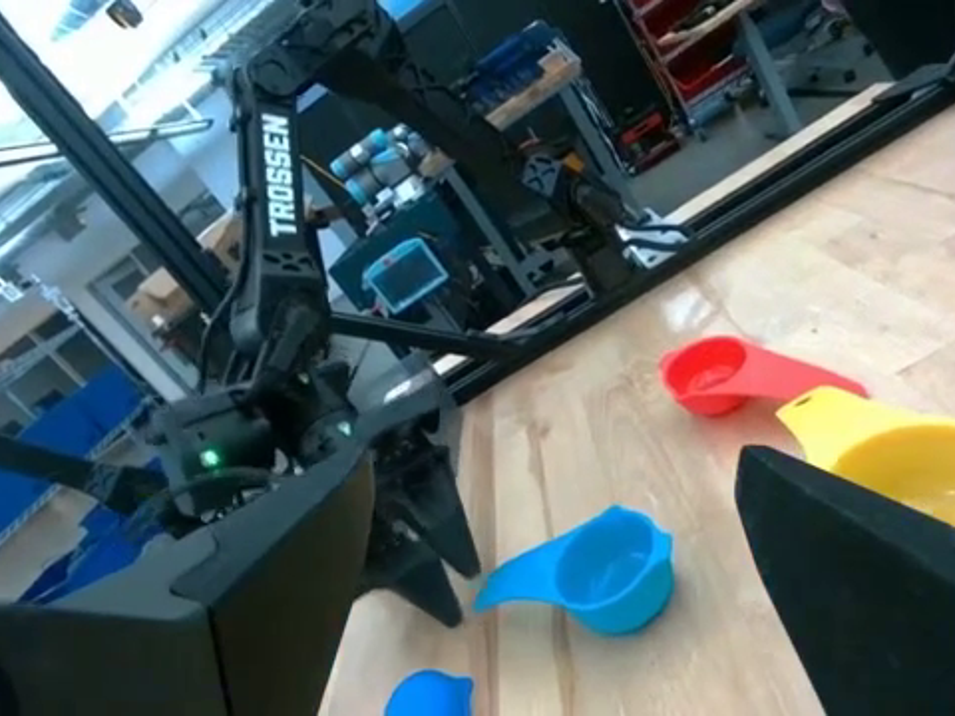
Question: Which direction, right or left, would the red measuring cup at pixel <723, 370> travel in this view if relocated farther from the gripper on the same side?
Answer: Right.

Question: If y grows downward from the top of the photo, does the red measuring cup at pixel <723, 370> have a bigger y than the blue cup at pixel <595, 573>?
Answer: No.

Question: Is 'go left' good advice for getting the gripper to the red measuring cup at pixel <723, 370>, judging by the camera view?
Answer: No.

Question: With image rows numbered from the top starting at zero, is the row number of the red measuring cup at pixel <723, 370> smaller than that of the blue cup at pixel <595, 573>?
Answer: Yes.

